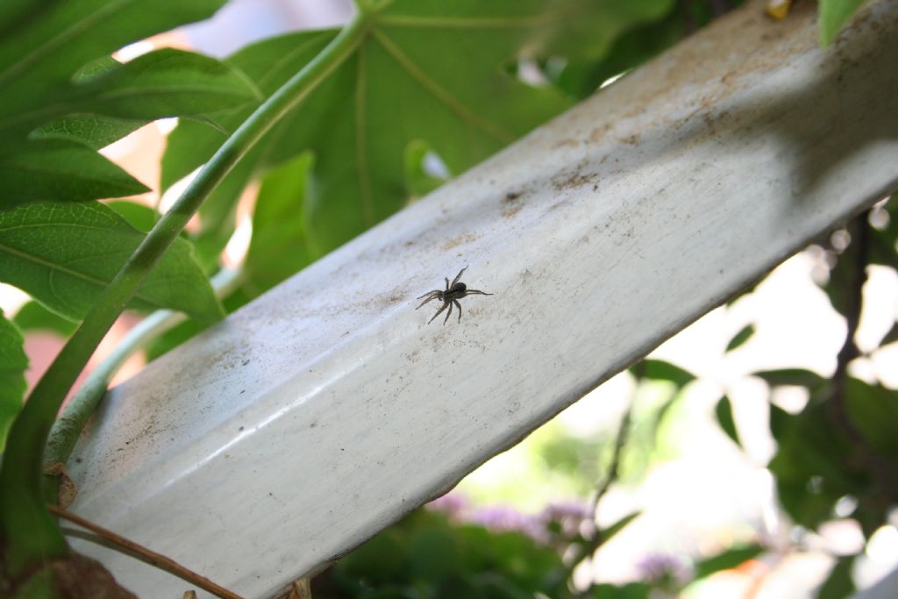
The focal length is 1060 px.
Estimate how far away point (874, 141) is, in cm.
20.1
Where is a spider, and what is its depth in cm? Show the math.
Pixel: (450, 296)
Edges: (415, 309), (492, 294)
Apparent size = sqrt((492 - 415)^2 + (309 - 294)^2) = 78 px
Actual size ≈ 1.4 cm
Depth = focal length * actual size / apparent size = 1060 * 1.4 / 78 = 19.0 cm
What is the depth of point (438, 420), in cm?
18.4
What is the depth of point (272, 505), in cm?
17.9
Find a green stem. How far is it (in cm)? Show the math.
Pixel: (109, 370)
Edges: (44, 463), (225, 269)
Apparent size = sqrt((225 - 44)^2 + (463 - 269)^2) = 265 px
Actual size ≈ 5.5 cm
Depth = focal length * actual size / apparent size = 1060 * 5.5 / 265 = 22.0 cm
